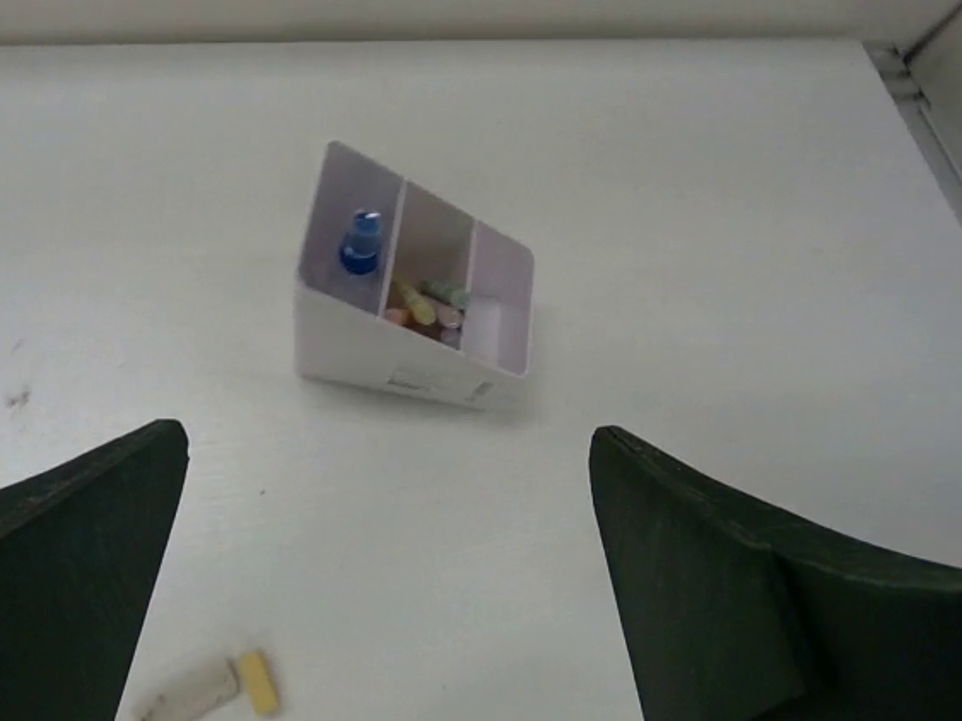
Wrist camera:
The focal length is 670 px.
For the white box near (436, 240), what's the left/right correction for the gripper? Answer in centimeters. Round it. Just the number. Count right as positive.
2
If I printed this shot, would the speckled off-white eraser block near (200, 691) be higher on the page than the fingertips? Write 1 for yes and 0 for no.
0
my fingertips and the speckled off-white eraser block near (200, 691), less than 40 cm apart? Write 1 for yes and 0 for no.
1
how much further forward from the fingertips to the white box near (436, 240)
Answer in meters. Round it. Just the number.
0.26
